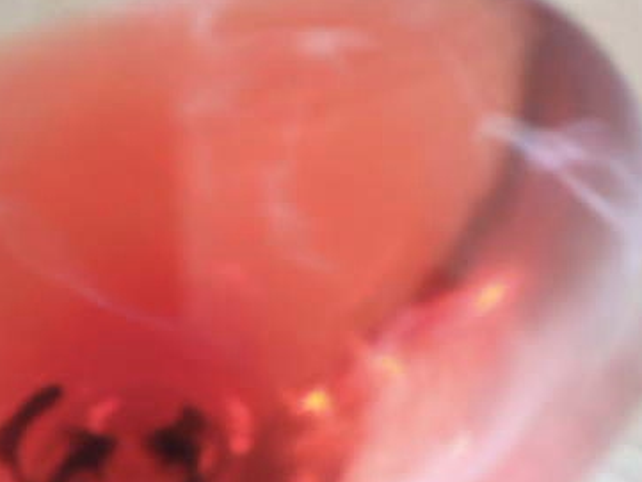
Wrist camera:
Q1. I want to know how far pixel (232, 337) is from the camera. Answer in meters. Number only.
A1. 0.265

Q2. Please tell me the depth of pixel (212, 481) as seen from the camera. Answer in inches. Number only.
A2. 8.6

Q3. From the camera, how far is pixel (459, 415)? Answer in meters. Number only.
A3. 0.229

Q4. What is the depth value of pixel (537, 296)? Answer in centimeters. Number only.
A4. 26.8

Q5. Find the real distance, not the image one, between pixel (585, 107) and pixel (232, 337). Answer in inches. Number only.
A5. 7.7

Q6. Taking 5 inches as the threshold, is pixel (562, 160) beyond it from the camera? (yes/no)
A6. Yes

